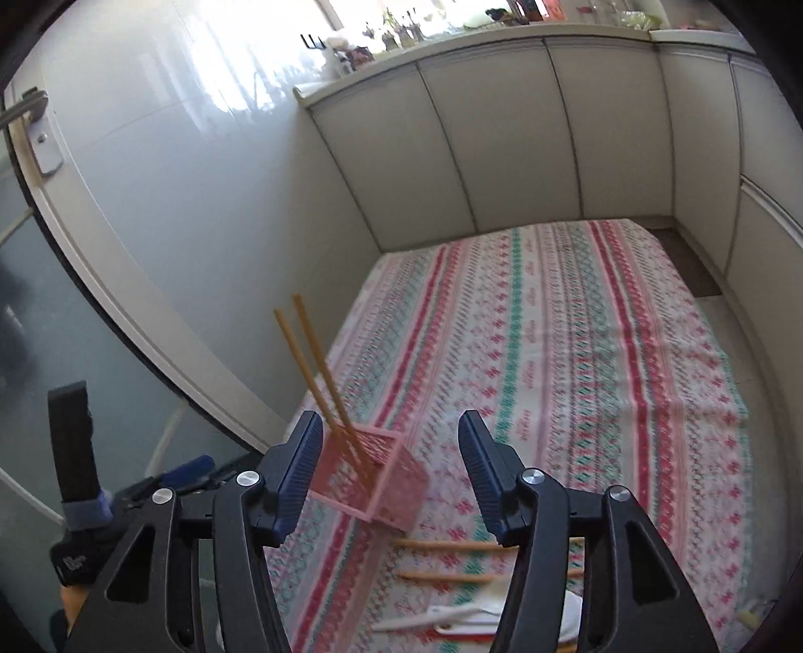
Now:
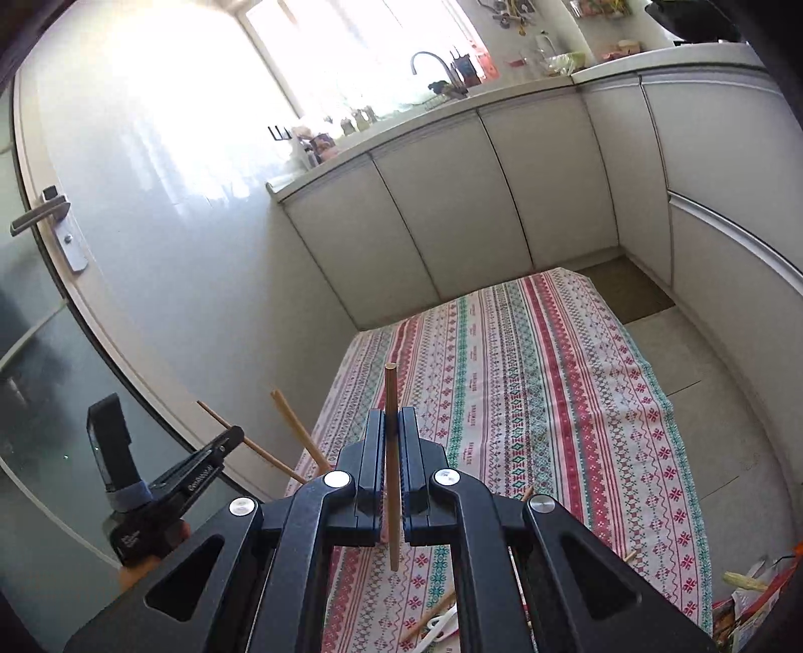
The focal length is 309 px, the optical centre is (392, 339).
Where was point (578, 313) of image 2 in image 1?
[652, 275]
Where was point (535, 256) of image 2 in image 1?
[585, 204]
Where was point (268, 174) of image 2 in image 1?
[296, 80]
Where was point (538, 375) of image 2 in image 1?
[610, 339]
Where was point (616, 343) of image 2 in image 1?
[693, 321]
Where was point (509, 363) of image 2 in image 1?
[574, 316]
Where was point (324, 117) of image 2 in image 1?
[364, 31]
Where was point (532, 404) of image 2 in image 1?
[602, 374]
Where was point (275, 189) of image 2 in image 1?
[303, 94]
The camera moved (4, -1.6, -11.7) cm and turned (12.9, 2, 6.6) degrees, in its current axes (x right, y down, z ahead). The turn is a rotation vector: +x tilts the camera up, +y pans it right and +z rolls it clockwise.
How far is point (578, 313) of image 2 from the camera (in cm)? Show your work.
Match in image 1: (652, 275)
Lens distortion: too large to triangulate
Depth ≈ 49.5 cm
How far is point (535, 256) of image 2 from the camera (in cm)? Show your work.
Match in image 1: (585, 204)
Lens distortion: too large to triangulate
Depth ≈ 107.2 cm
